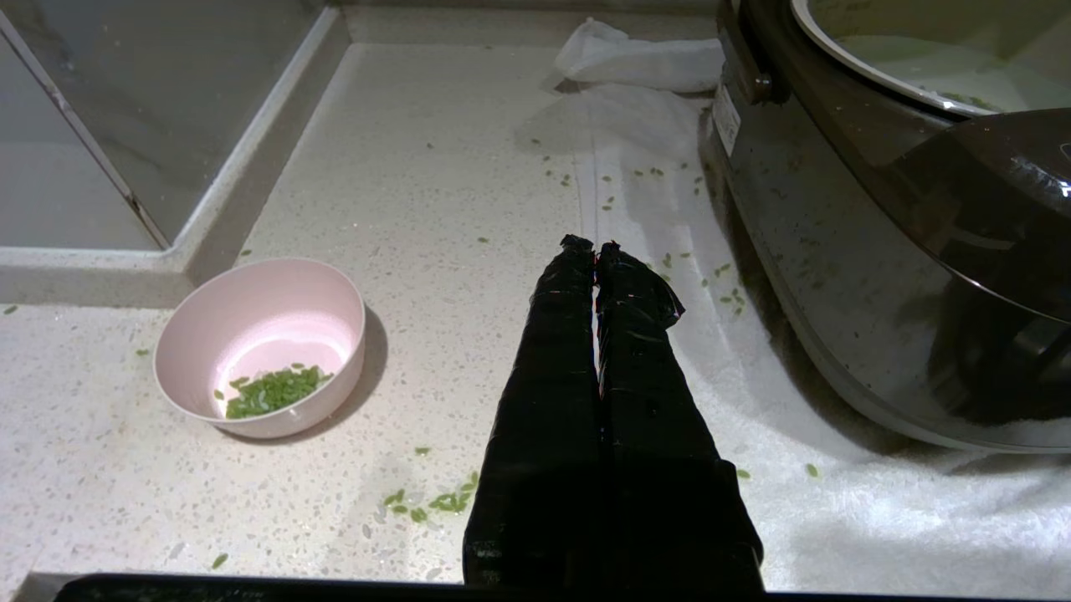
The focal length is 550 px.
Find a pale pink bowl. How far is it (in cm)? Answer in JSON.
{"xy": [273, 316], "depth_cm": 36.9}
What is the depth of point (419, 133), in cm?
52.2
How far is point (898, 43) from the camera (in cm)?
42.0
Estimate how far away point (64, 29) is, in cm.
27.6
